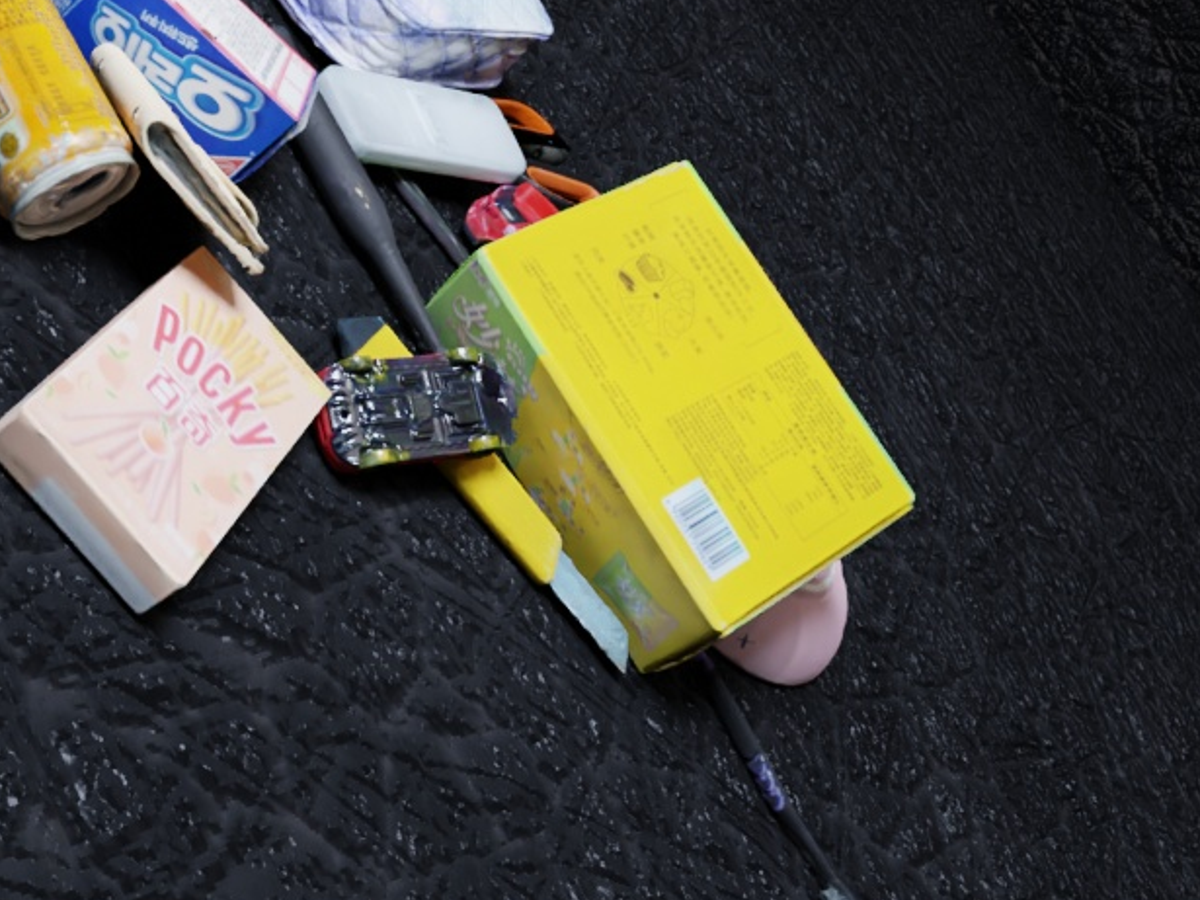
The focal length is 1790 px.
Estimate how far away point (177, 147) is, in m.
0.73
